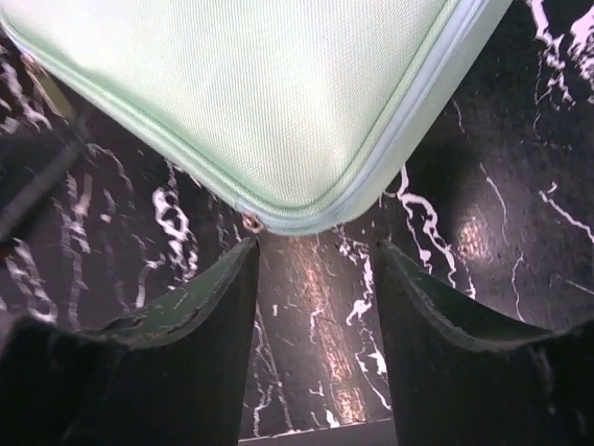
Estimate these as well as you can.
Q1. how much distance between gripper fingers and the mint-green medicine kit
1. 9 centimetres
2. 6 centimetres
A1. 1

